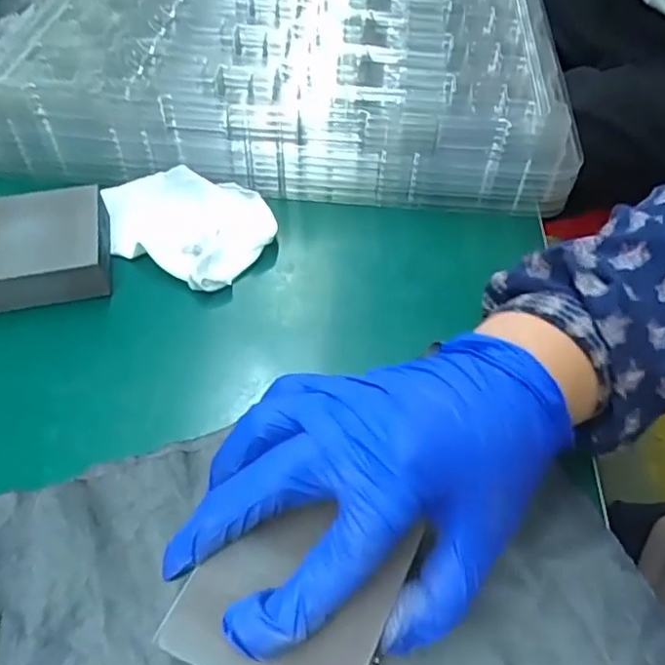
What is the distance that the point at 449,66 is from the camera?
42.9 cm

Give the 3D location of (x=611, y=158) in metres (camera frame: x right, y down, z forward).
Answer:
(0.337, -0.210, 0.722)

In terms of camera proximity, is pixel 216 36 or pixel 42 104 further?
pixel 216 36

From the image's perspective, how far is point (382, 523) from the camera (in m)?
0.195

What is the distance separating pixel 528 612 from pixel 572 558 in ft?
0.103

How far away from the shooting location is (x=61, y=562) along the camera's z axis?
0.761 feet

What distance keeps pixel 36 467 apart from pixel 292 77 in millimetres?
290

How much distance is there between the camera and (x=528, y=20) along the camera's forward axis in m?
0.462

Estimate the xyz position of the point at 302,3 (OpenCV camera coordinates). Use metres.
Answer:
(-0.023, -0.261, 0.479)

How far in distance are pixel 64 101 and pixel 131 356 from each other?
0.587 feet

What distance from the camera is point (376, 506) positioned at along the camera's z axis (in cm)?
19.6

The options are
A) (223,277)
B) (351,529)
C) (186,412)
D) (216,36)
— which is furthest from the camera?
(216,36)

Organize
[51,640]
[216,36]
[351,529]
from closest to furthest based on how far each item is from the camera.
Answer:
[351,529] < [51,640] < [216,36]

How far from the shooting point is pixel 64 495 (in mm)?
246

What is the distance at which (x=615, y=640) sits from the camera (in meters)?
0.231

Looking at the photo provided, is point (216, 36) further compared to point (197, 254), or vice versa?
point (216, 36)

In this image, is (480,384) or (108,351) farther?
(108,351)

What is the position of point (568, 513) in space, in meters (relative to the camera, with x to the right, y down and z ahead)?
(0.104, 0.079, 0.260)

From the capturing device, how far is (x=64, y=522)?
0.240 m

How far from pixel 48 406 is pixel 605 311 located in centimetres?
25.8

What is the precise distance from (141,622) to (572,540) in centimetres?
17.9

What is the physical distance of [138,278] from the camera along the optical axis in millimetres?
346
